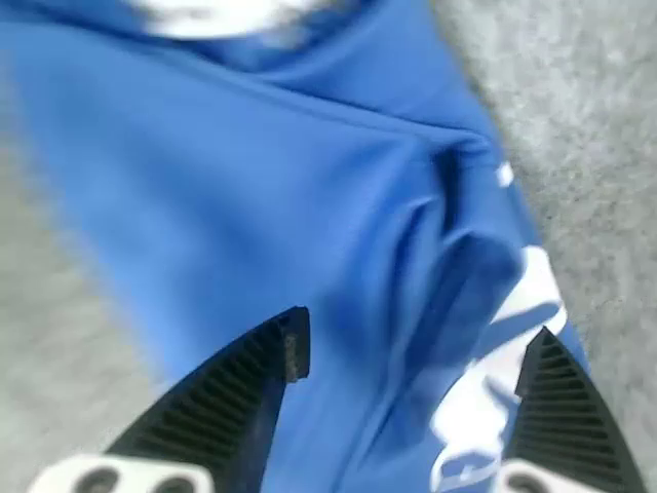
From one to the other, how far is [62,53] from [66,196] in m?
0.039

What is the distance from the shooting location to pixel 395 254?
0.421ft

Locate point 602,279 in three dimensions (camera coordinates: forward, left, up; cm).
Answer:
(14.1, -8.0, -1.0)

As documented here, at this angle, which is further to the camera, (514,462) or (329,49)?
(329,49)

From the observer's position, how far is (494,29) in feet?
0.372

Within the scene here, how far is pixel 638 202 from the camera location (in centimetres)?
13.1

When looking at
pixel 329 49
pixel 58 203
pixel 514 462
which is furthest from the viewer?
pixel 58 203

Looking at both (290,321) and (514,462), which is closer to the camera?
(514,462)

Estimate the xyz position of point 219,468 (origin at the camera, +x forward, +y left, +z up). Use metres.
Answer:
(0.080, 0.021, -0.038)

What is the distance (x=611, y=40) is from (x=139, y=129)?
0.121 m

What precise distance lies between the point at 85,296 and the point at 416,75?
0.120 m

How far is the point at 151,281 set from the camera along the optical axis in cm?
14.1

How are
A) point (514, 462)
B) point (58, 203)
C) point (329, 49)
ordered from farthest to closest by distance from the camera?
1. point (58, 203)
2. point (329, 49)
3. point (514, 462)

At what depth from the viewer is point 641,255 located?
13.7 centimetres

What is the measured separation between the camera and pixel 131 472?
0.073 meters

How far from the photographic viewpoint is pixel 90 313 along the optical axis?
15.1cm

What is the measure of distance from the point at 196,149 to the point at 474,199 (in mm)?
73

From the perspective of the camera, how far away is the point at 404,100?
0.113 m

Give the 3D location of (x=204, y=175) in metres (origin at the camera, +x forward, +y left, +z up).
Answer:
(0.123, 0.036, 0.019)

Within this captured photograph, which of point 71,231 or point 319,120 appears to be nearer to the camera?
point 319,120

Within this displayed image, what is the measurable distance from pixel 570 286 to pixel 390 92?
8.2cm

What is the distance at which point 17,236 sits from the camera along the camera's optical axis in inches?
5.48
